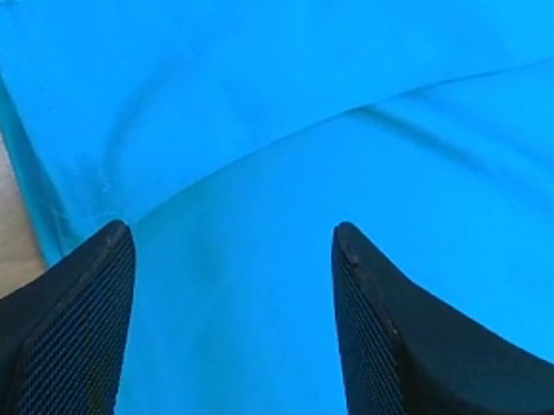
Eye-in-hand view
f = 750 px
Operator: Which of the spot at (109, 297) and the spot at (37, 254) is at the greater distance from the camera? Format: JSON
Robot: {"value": "spot at (37, 254)"}
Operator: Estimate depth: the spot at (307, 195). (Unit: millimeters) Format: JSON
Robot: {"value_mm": 263}
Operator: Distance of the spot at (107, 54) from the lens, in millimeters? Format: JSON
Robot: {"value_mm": 233}
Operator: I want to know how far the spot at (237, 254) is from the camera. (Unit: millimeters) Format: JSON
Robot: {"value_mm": 255}
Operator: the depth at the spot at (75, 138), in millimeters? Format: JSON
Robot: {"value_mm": 231}
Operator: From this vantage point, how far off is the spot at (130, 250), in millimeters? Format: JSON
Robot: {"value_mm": 147}
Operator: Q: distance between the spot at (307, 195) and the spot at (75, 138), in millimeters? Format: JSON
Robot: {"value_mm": 82}
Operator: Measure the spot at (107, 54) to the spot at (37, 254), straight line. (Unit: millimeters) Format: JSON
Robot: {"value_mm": 68}
